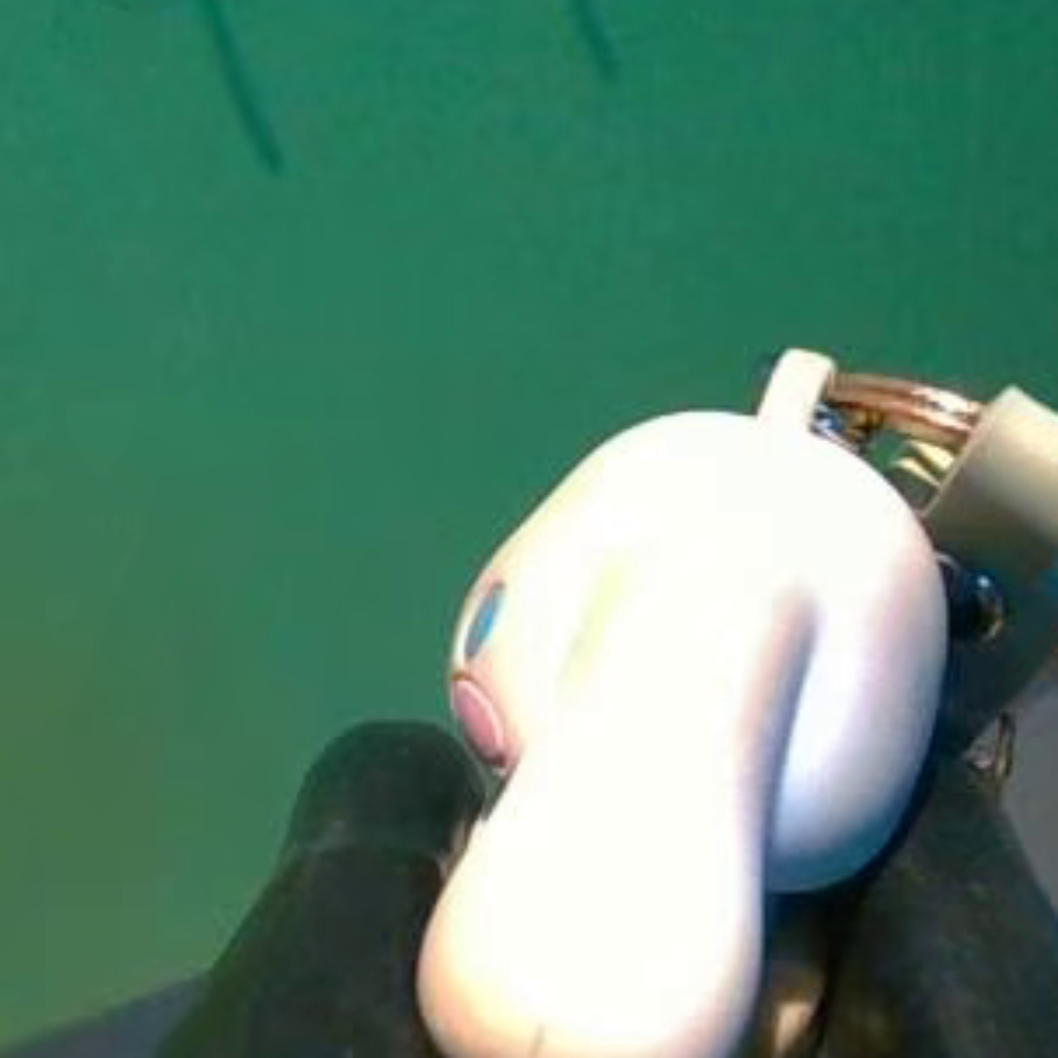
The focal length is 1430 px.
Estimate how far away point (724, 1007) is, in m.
0.07
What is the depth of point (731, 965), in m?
0.07
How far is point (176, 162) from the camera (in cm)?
32.9
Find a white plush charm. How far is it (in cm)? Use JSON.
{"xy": [689, 759], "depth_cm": 6.8}
